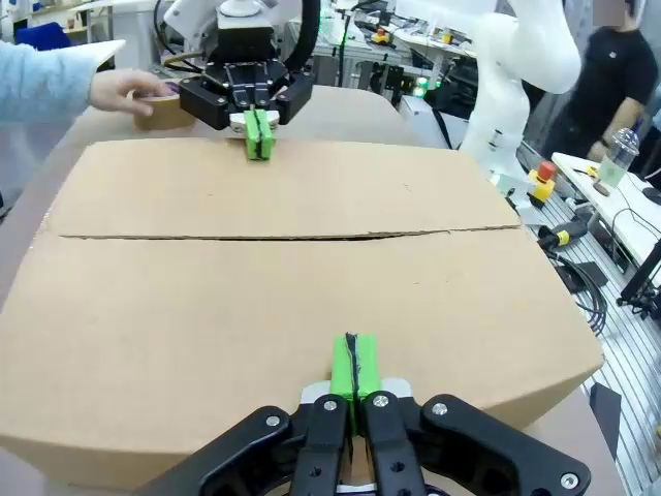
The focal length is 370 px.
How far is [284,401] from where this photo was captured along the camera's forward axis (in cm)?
14.8

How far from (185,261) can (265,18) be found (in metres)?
0.258

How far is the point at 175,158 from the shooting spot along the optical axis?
268 millimetres

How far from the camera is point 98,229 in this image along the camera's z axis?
201mm

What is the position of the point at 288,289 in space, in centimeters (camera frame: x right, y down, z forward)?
(-2.1, 2.0, 19.3)

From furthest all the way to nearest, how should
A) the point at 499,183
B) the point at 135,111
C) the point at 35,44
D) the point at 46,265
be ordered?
the point at 35,44
the point at 499,183
the point at 135,111
the point at 46,265

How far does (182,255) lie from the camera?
198 millimetres

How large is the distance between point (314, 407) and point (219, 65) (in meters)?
0.321

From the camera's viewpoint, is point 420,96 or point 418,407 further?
point 420,96

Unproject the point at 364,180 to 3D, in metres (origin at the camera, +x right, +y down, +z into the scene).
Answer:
(0.027, -0.055, 0.281)

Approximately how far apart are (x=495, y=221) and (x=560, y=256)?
48.9 cm

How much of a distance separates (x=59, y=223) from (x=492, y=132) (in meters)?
0.680

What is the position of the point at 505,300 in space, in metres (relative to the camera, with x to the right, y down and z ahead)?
(0.109, 0.029, 0.211)

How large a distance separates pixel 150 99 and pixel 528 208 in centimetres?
77.4

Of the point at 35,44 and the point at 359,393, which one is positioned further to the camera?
the point at 35,44

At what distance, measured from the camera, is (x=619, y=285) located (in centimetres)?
63.9

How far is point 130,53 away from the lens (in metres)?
2.707

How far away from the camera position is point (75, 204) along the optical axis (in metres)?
0.215

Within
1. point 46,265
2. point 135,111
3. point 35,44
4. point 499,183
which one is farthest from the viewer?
point 35,44

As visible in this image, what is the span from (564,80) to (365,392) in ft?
2.051

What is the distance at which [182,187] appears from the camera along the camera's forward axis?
243mm

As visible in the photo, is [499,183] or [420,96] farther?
[420,96]

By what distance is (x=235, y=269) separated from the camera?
0.198 meters
